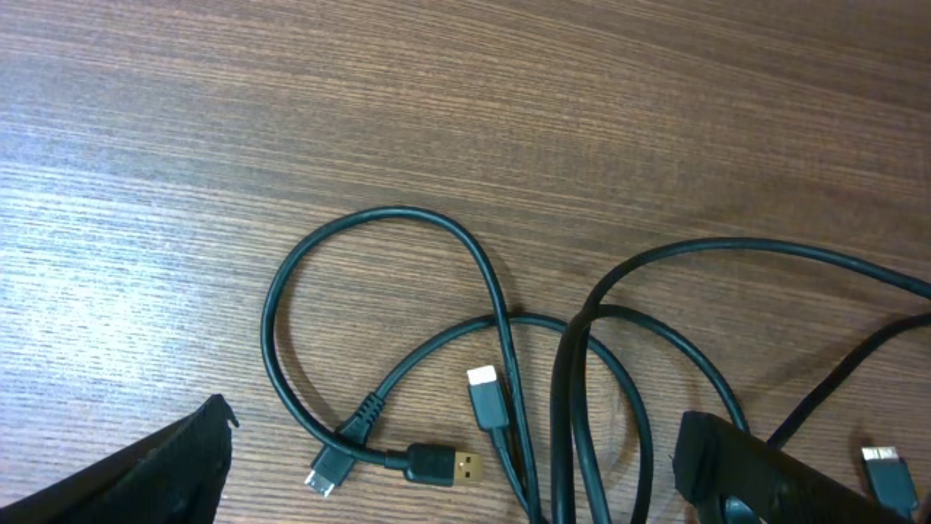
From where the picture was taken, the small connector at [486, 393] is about 8.1 inches away.
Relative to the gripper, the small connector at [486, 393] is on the right.
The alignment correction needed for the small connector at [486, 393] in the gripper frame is 0.4 inches to the right and 2.6 inches down.
